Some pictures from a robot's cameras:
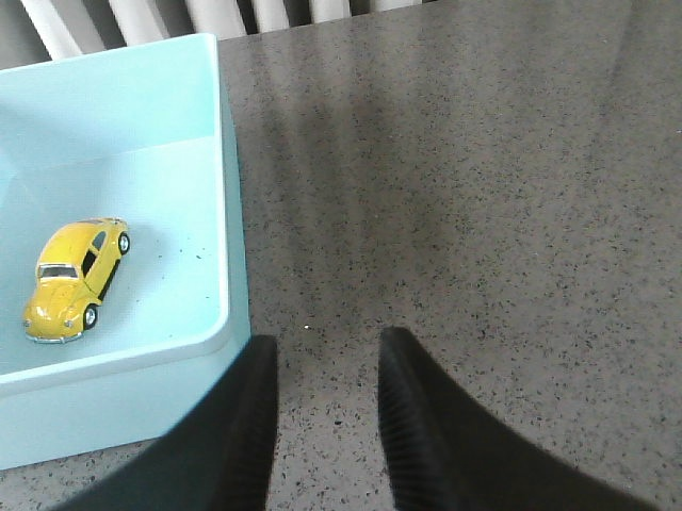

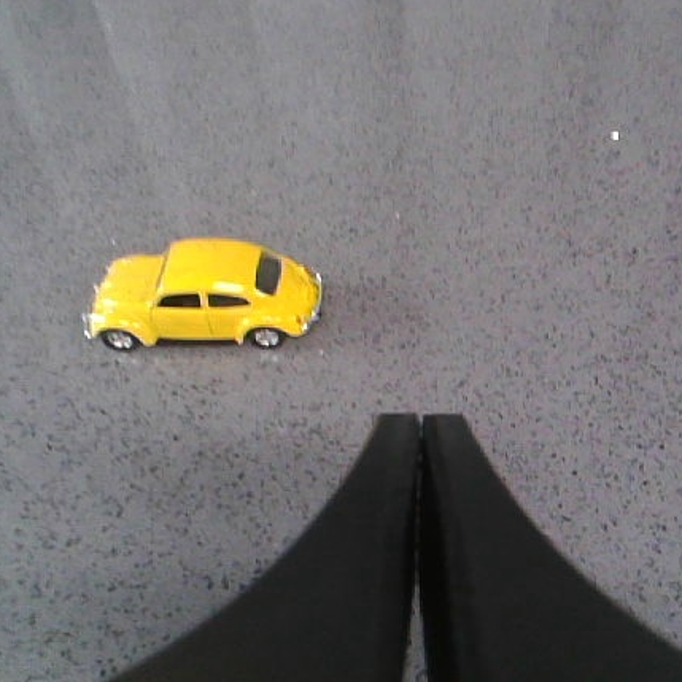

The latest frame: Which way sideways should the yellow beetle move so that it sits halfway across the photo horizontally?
right
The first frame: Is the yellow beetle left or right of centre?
left
